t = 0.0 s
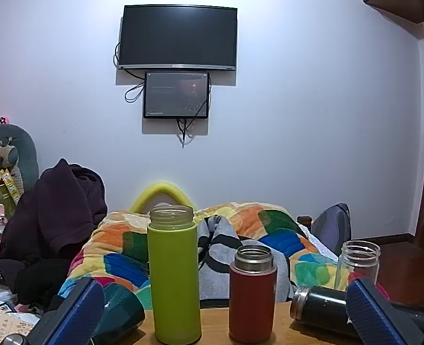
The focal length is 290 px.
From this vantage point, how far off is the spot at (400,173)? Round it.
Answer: 2.1m
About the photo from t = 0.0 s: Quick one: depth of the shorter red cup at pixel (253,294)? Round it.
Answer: 0.3m
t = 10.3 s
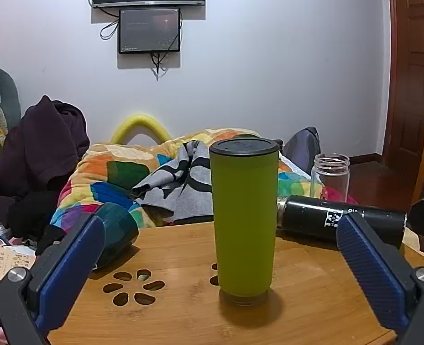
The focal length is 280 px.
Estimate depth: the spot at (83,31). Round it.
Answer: 1.5m
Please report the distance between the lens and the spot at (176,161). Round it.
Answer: 0.8m
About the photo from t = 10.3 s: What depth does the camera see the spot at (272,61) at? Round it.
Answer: 1.9m
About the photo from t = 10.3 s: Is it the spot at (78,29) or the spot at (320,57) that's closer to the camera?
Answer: the spot at (78,29)
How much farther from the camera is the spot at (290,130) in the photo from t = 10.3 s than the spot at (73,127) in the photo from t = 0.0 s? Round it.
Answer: 0.4m
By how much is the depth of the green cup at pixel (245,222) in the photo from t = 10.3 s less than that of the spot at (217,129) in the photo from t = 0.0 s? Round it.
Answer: 1.6m
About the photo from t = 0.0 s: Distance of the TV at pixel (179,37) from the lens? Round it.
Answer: 1.7m
